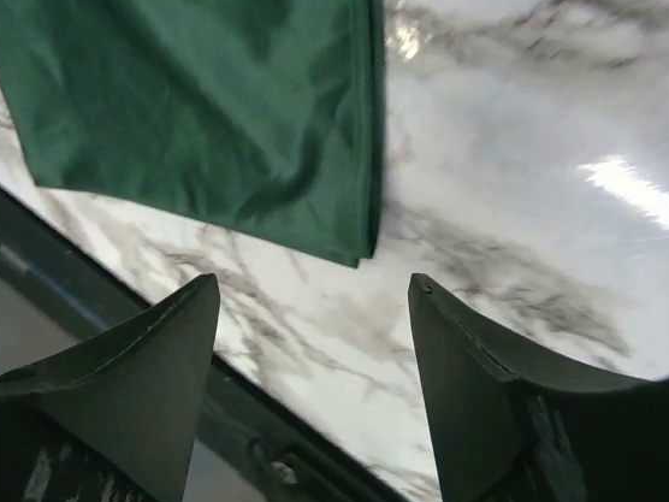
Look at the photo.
lateral correction for the cloth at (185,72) (cm): left 6
the cloth offset from fingertips along pointing direction (cm): 12
